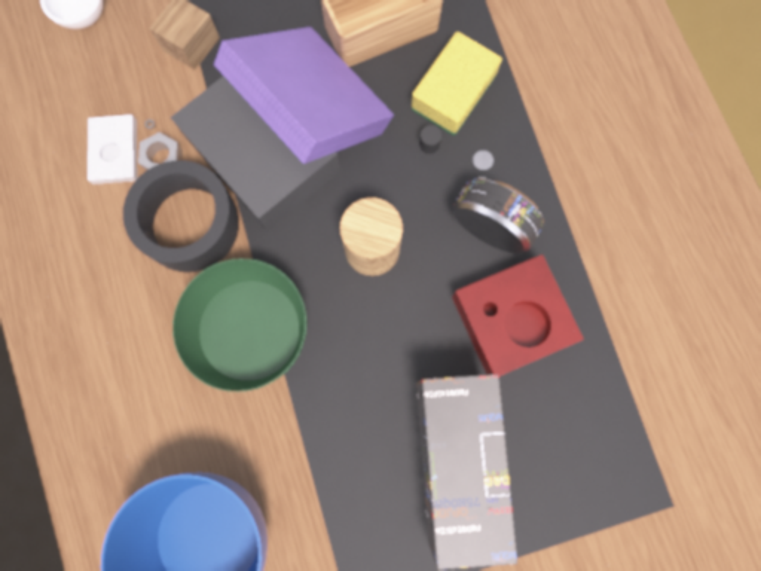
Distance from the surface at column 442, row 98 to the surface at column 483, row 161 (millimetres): 79
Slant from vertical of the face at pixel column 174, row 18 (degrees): 90
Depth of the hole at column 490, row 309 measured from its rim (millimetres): 26
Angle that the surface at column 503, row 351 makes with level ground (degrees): 0
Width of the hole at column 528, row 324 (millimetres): 45
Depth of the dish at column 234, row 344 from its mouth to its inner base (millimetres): 46
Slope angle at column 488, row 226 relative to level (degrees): 90
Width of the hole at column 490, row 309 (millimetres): 15
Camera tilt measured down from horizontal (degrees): 79
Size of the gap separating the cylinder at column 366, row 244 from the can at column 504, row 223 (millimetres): 57
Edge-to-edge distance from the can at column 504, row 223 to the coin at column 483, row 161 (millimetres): 38
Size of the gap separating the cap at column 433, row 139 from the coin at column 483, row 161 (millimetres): 38
